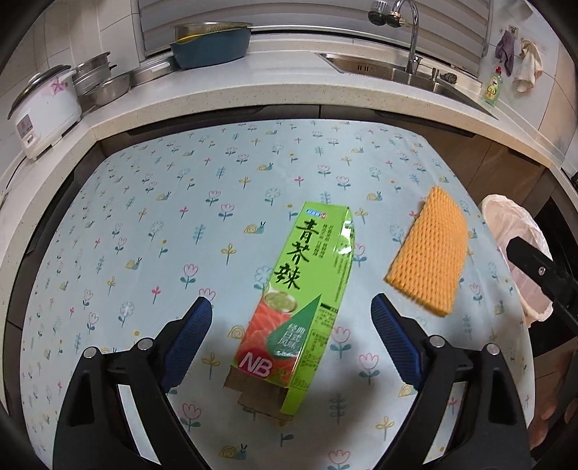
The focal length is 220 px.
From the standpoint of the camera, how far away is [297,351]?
0.413 ft

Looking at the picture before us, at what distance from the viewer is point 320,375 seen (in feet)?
0.43

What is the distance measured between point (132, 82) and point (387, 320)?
89.2 centimetres

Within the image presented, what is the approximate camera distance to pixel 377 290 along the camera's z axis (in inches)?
6.69

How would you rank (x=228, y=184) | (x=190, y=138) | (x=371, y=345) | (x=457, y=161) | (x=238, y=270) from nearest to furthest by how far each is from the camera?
(x=371, y=345) < (x=238, y=270) < (x=228, y=184) < (x=190, y=138) < (x=457, y=161)

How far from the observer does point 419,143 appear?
326 mm

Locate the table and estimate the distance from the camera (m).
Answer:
(144, 224), 0.218 m

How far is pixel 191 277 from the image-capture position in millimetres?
179

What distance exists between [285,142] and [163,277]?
0.24m

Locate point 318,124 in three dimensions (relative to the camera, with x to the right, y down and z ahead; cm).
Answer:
(4.9, -18.7, 34.6)

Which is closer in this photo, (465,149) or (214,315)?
(214,315)

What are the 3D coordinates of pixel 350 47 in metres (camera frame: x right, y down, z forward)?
(0.245, -0.751, 0.631)

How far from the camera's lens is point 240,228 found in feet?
0.69

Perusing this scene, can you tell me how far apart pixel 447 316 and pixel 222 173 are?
291mm

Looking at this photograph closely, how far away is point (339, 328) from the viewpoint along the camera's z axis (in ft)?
0.50

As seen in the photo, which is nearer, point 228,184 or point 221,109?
point 228,184

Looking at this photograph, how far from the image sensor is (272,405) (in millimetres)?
116

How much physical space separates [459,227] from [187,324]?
25.2 cm
